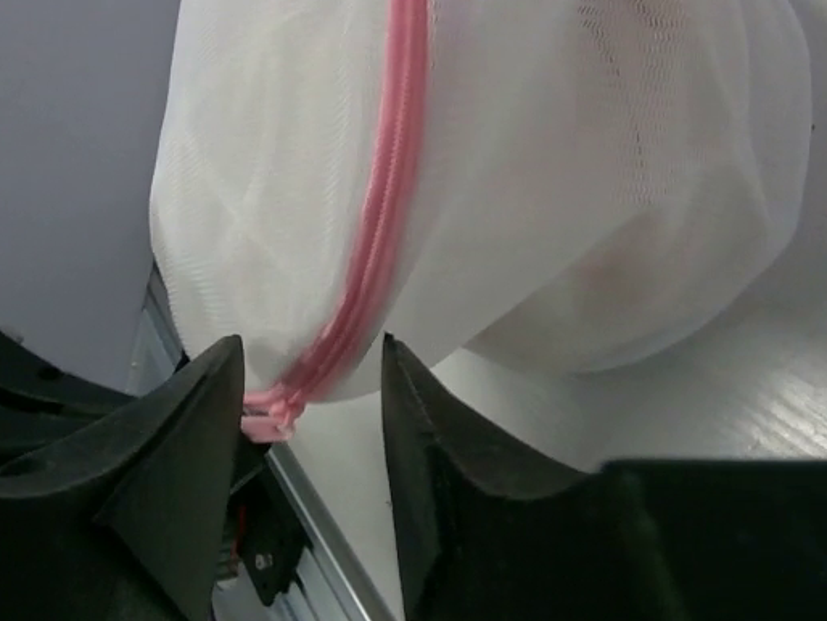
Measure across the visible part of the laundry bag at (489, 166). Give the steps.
Real span ≈ 19.3 cm
Edge pixels: (158, 166), (805, 166)
Apparent span = 805 - 158 = 647 px
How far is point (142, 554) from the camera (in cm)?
7.2
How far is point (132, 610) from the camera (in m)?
0.071
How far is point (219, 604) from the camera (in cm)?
50.6
